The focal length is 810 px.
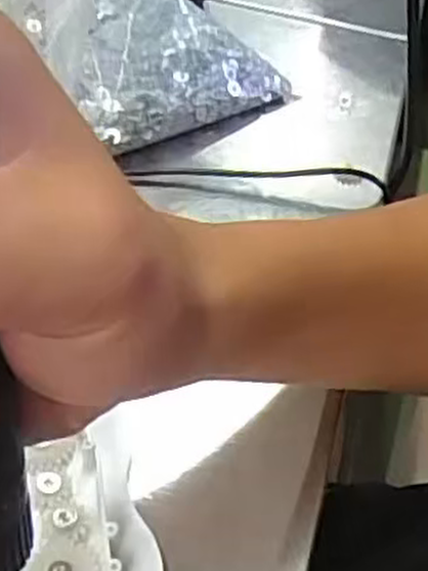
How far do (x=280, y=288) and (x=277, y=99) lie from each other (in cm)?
25.5

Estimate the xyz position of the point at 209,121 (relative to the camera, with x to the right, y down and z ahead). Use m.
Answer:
(-0.002, -0.086, 0.428)

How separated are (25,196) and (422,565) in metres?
0.267

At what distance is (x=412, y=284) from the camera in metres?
0.261

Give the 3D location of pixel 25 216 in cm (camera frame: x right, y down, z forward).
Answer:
(-3.1, -1.1, 13.5)

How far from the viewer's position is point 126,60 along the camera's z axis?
42.0 centimetres

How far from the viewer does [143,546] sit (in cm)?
26.9

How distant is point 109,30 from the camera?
1.446 ft

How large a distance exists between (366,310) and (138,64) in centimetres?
22.5

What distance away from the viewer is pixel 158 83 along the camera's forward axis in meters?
0.415

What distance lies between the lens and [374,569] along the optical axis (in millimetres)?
345

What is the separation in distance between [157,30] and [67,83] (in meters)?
0.075

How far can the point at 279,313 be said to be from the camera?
0.733ft

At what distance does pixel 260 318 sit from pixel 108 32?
0.898 ft

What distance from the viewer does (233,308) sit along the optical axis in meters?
0.203

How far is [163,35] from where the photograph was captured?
1.421 ft

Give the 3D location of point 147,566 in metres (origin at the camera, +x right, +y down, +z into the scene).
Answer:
(-0.021, 0.092, 0.265)
